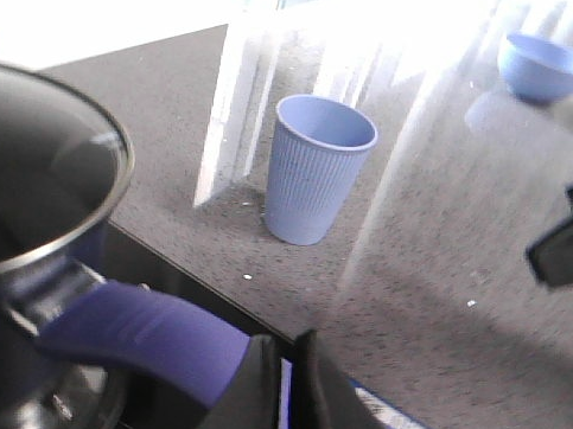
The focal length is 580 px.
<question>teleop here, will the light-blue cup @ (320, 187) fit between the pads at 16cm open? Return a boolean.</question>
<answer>true</answer>
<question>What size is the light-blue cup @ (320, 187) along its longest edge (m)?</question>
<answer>close to 0.124m</answer>
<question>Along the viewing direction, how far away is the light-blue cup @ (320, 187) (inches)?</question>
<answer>Close to 18.1in.</answer>
